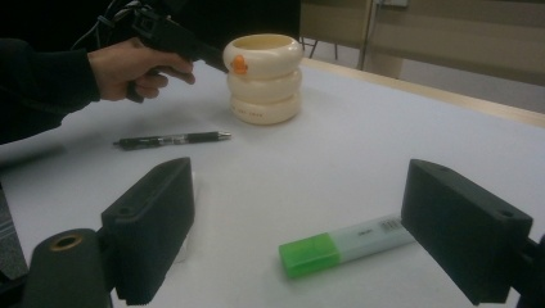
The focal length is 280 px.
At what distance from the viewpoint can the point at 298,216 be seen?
25.1 centimetres

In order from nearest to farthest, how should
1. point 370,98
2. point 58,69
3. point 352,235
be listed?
point 352,235 → point 58,69 → point 370,98

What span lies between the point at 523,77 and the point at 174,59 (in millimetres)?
1641

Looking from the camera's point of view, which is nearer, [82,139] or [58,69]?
[58,69]

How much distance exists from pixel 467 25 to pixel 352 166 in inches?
56.97

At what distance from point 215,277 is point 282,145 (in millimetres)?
177

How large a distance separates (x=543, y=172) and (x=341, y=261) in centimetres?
24.6

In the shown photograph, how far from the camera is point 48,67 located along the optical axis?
0.281m

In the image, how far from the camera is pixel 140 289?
0.067 meters

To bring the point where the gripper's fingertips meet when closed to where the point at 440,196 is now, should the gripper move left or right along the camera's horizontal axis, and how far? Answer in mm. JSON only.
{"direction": "right", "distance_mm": 40}

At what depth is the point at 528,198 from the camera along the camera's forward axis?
0.256 meters

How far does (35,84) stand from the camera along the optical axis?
0.276 meters

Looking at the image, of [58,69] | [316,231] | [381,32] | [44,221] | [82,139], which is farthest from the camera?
[381,32]

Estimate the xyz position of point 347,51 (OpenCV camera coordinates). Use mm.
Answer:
(436, -589, 1589)

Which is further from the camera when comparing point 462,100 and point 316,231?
point 462,100

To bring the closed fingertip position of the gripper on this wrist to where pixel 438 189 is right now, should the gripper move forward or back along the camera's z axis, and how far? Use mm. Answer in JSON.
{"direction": "back", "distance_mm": 31}

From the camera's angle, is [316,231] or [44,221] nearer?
[316,231]

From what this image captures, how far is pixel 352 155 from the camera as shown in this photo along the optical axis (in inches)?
12.52

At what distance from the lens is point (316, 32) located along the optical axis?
1.523 meters

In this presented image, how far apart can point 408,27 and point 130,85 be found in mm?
1471

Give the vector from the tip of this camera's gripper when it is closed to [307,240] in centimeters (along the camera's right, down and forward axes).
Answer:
(1.8, 5.6, 9.8)

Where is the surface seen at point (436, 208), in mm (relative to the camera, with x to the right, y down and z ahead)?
(49, 16, 83)

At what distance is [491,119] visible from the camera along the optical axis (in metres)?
0.370

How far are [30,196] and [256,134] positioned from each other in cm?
25.1

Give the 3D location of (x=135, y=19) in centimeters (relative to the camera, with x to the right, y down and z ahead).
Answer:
(-14.9, -14.8, 30.4)

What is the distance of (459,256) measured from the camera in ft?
0.248

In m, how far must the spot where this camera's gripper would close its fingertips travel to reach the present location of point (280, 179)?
0.180
